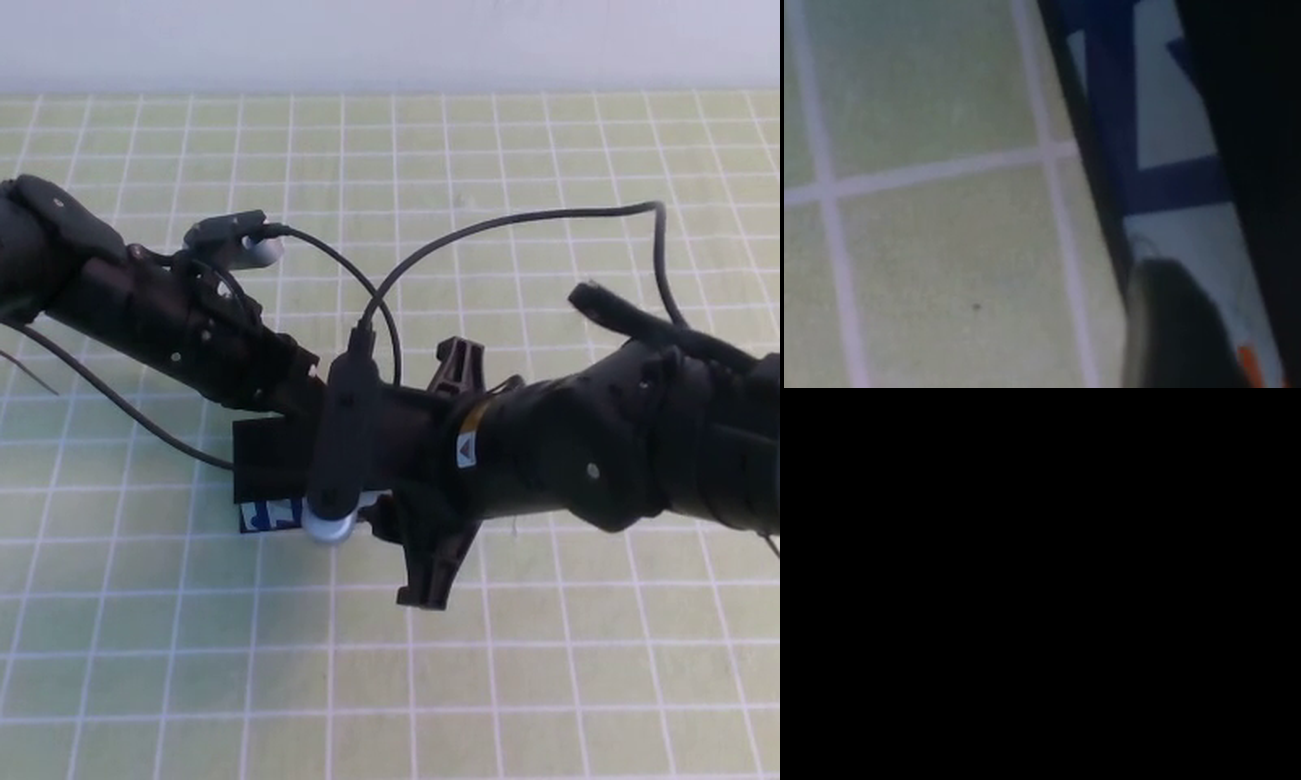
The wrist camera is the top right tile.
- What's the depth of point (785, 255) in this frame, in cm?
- ~15.6 cm
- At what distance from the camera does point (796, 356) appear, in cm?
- ~15.5 cm
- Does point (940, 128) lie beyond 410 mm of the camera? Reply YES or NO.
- NO
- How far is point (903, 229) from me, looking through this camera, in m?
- ~0.165 m
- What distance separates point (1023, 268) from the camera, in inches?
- ~6.9 in
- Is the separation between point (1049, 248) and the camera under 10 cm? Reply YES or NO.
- NO
